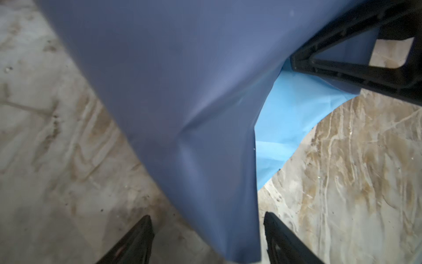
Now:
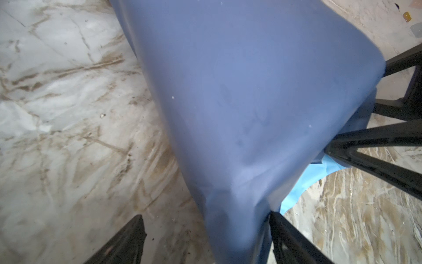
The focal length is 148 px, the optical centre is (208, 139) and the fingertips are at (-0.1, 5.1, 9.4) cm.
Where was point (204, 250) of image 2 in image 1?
[169, 215]
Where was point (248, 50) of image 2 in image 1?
out of view
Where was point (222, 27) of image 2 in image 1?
out of view
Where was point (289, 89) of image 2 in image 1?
out of view
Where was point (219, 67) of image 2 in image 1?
out of view
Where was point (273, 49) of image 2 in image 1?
out of view
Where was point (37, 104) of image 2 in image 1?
out of view
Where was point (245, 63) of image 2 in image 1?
out of view
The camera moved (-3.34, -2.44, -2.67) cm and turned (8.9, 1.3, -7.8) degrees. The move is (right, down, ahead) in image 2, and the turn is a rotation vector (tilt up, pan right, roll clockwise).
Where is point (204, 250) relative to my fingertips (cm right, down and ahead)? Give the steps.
Same point in image 1: (169, 215)
Lens distortion: small
With the camera's turn undone = (169, 215) rotated by (-8.9, -1.3, 7.8) degrees = (149, 240)
Parallax in x = 149 - 204 = -55 px
Pixels from centre = 149 - 208 = -59 px
Depth = (focal length * move right - pixels from centre * move ahead) / parallax = (148 * (-3.34) - (-59) * (-2.67)) / (-55) = (-494.32 - 157.53) / (-55) = -651.85 / (-55) = 11.9 cm
Right of the camera ~ -0.3 cm
Down from the camera ~ 8.4 cm
From the fingertips = (right, down, depth) - fingertips = (-0.3, 8.4, 11.9) - (-0.1, 5.1, 9.4) = (-0.2, 3.3, 2.5) cm
Between the fingers? no
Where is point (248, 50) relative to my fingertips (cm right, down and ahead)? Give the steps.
Same point in image 1: out of view, so can't triangulate
Depth by eye ~ 8.1 cm
Right of the camera ~ 2.2 cm
Down from the camera ~ -4.6 cm
From the fingertips = (right, down, depth) - fingertips = (2.2, -4.6, 8.1) - (-0.1, 5.1, 9.4) = (2.3, -9.7, -1.3) cm
Between the fingers? no
